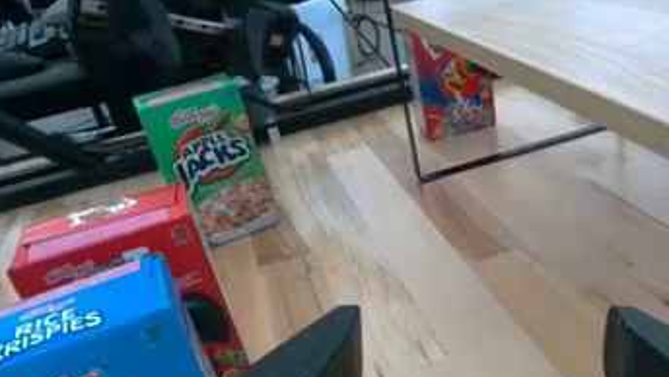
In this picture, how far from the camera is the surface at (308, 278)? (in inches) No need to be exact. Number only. 17
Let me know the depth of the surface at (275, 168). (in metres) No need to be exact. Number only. 0.62
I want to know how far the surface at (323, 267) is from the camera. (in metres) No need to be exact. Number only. 0.44
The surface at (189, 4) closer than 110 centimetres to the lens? yes
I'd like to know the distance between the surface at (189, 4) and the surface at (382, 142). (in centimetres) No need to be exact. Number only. 21
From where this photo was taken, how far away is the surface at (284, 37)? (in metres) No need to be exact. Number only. 0.62
